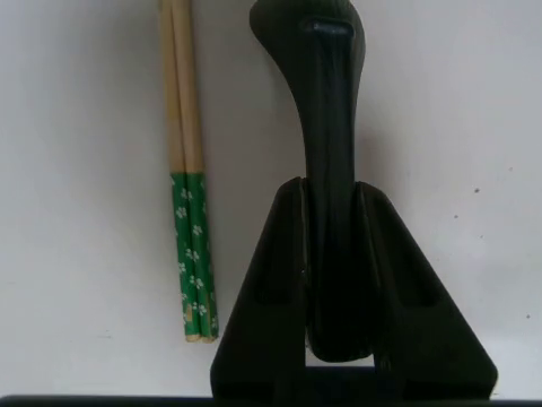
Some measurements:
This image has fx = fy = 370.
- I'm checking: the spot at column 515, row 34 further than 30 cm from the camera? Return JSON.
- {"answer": false}
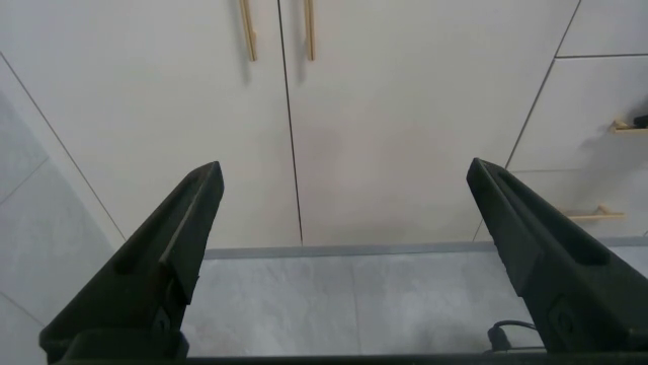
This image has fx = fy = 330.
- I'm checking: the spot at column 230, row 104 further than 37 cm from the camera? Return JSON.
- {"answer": true}
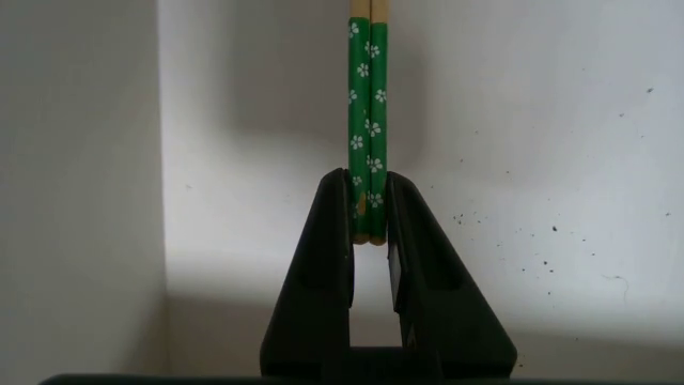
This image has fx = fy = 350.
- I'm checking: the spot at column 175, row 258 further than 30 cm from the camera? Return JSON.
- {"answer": false}
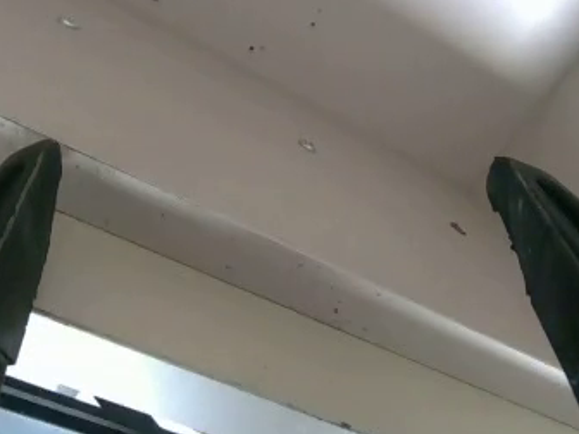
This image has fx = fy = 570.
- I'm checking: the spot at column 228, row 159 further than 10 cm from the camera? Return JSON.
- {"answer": true}
